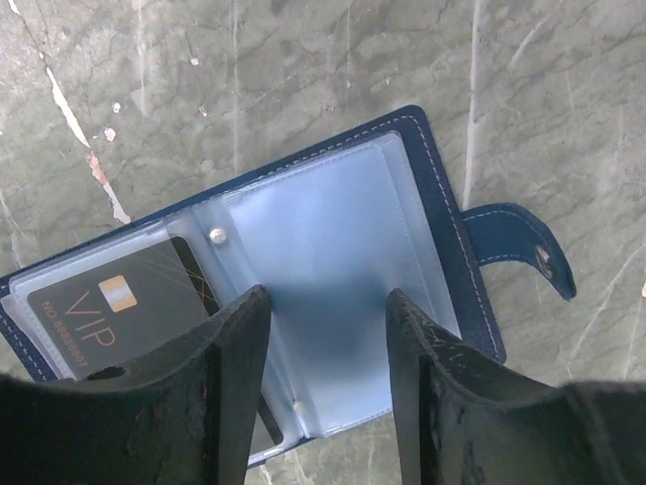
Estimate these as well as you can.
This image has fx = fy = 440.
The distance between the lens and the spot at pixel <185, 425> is 0.072 metres.
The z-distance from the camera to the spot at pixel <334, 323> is 0.156 metres.
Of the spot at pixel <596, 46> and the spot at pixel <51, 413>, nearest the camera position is the spot at pixel <51, 413>.
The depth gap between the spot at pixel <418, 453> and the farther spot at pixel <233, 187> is 0.063 metres.
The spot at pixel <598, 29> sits 0.138 metres from the camera.
